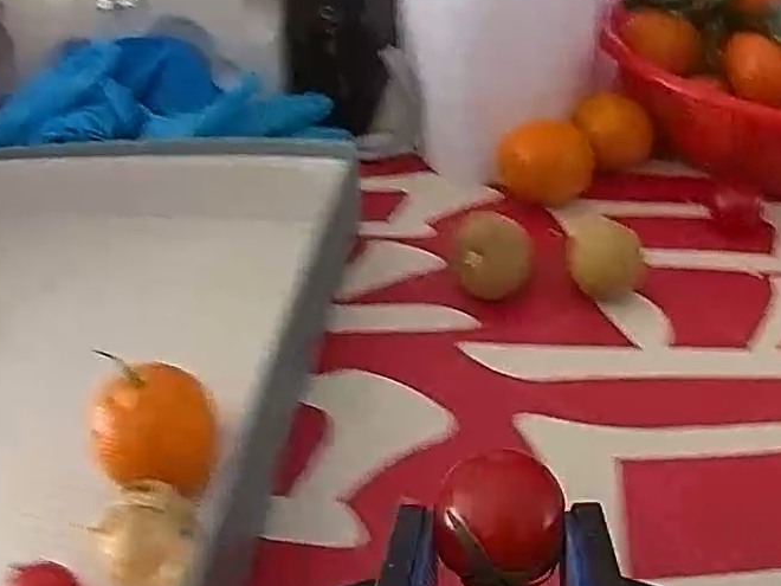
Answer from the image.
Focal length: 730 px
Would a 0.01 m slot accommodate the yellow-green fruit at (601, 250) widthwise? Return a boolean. False
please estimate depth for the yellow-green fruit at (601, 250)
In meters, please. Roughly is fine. 0.23
